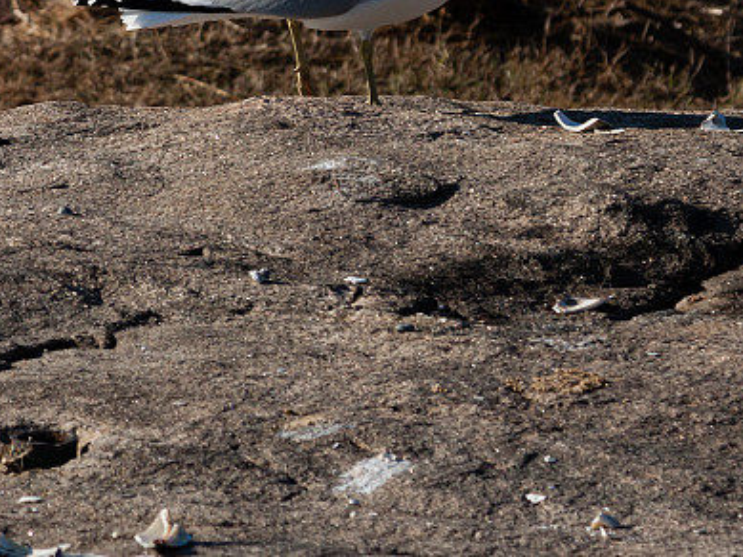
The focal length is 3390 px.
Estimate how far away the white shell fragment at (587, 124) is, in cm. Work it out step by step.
Edges: (553, 116), (620, 130)
Real span ≈ 18.4 cm
Span in the image = √((620 - 553)² + (130 - 116)²) = 68 px
Distance = focal length × real span / span in the image = 3390 × 18.4 / 68 = 917.3 cm
